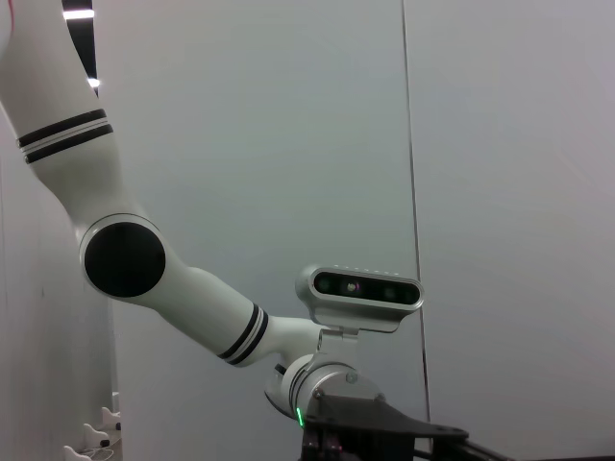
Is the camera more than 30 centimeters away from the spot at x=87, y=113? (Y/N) Y
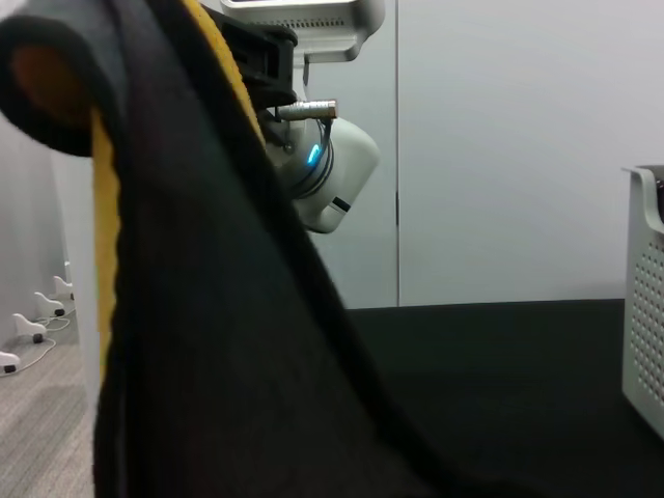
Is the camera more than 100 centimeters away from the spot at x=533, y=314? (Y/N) N
